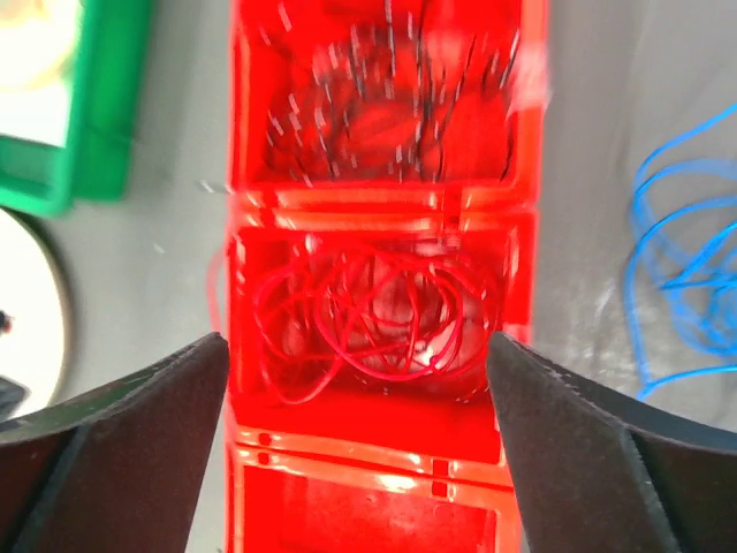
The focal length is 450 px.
Question: Quick one: the spot at pixel (329,431) nearer the lens than the spot at pixel (471,341)? Answer yes or no.
Answer: Yes.

Question: How far away from the viewer does the spot at pixel (418,142) sit? [cm] Tell me briefly.
Answer: Somewhere near 27.2 cm.

Question: How long would a straight line from the spot at pixel (669,91) to the spot at pixel (329,431) be? [cm] Tell me briefly.
Answer: approx 25.1 cm

Question: Give me the depth of the spot at pixel (669,91). [cm] Answer in a sentence.
Answer: That's 23.7 cm.

Question: Estimate depth: the spot at pixel (313,51). [cm] Tell me briefly.
Answer: Somewhere near 28.4 cm.

Question: Which object lies further away from the lens, the spot at pixel (55,65) or the spot at pixel (458,55)? Tell me briefly.
Answer: The spot at pixel (55,65).

